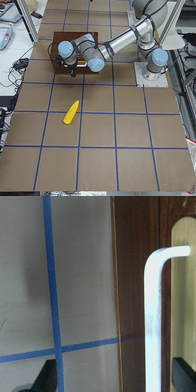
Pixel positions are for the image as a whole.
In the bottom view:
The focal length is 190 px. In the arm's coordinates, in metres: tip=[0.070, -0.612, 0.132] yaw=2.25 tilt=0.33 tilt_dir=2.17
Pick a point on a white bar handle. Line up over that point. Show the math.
White bar handle: at (152, 319)
Going straight down, the gripper lands at: (78, 321)
Gap right in the picture ≈ 0.023 m
Gap up in the picture ≈ 0.041 m
Picture right, in the arm's axes = (cos(yaw), sin(yaw)) = (cos(2.25), sin(2.25)) = (-0.628, 0.778)
Picture up, in the arm's axes = (-sin(yaw), cos(yaw)) = (-0.778, -0.628)
Move = gap right × picture right + gap up × picture up = 0.023 × (-0.628, 0.778) + 0.041 × (-0.778, -0.628) = (-0.046, -0.008) m
Goal = tip + move = (0.070, -0.612) + (-0.046, -0.008) = (0.024, -0.620) m
Length of the move = √((-0.046)² + (-0.008)²) = 0.047 m
Lined up to begin with (within 0.02 m)? 0.047 ≥ 0.02, so no
